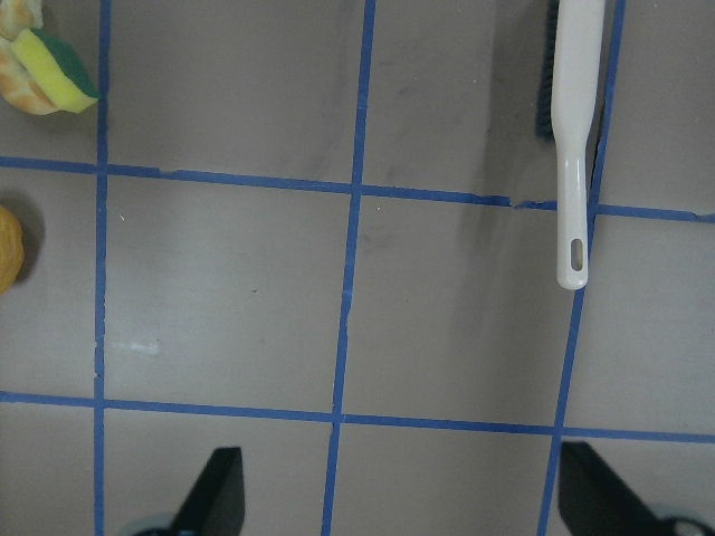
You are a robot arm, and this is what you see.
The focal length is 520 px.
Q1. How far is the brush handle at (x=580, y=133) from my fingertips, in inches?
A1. About 15.1 inches.

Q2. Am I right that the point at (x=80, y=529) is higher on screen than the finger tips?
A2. No.

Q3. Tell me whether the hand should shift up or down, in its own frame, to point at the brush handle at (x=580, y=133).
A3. Up.

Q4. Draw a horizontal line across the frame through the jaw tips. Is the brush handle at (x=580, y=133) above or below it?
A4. Above.

